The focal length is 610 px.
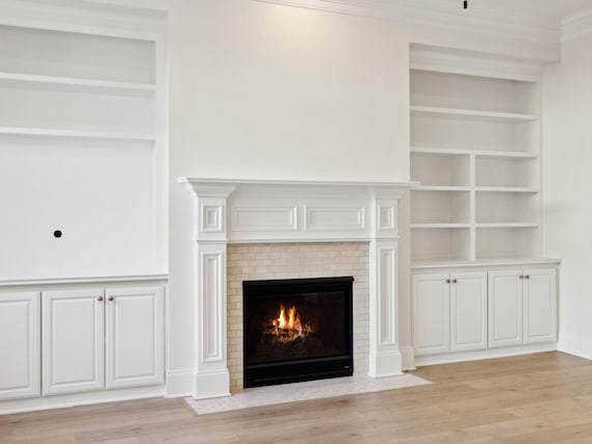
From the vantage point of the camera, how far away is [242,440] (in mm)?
3413

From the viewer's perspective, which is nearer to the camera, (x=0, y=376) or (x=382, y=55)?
(x=0, y=376)

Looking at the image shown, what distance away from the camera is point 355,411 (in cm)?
391

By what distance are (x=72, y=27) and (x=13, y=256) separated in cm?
162

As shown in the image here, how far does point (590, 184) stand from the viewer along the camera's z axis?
5255mm

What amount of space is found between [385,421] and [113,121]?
9.21ft

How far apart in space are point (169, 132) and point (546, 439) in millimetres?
3019

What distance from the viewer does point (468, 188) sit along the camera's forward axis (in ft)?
17.6

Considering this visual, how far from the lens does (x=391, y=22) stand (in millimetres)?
4852

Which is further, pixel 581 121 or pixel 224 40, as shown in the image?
pixel 581 121

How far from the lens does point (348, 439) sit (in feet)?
11.2

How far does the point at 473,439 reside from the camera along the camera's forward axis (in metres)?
3.43

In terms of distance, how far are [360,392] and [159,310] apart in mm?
1516

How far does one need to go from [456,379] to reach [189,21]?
3.27 metres

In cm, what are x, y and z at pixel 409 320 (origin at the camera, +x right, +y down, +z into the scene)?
(92, 80, 498)

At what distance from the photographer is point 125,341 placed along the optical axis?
415 centimetres

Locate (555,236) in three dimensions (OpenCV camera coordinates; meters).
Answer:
(2.37, 0.13, 5.62)

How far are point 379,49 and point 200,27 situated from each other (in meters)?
1.43

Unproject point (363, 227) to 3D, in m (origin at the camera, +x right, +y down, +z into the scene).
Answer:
(0.52, 0.04, 4.75)

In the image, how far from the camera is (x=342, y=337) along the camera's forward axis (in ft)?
15.6

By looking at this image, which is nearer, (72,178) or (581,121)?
(72,178)
